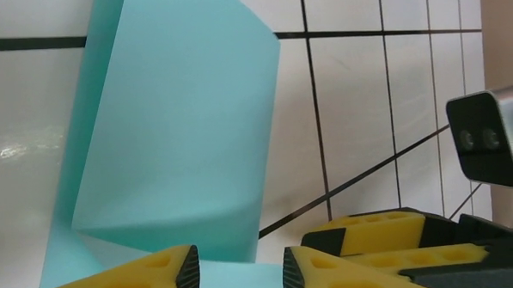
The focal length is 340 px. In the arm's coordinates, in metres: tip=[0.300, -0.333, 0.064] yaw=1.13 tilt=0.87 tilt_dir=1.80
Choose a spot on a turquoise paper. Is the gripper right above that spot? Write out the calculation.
Turquoise paper: pixel (174, 174)
Going straight down, the gripper lands at: (146, 228)
Error right in the image: about 0.011 m
Error up in the image: about 0.021 m
Image right, in the arm's axes = (cos(yaw), sin(yaw)) = (cos(1.13), sin(1.13)) = (0.427, 0.904)
Image up, in the arm's axes = (-sin(yaw), cos(yaw)) = (-0.904, 0.427)
Move = error right * image right + error up * image up = 0.011 * (0.427, 0.904) + 0.021 * (-0.904, 0.427) = (-0.014, 0.019) m
New position = tip + move = (0.300, -0.333) + (-0.014, 0.019) = (0.286, -0.314) m
Distance to move = sqrt((-0.014)^2 + 0.019^2) = 0.024 m
Lined up (within 0.02 m)? 0.024 >= 0.02, so no
